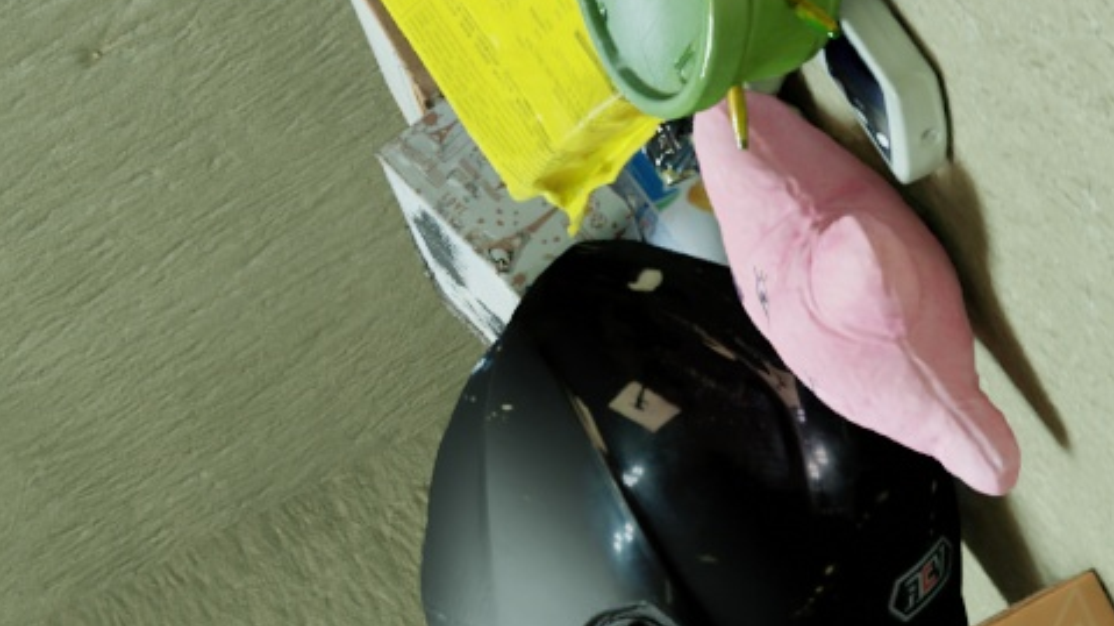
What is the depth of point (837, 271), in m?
0.787
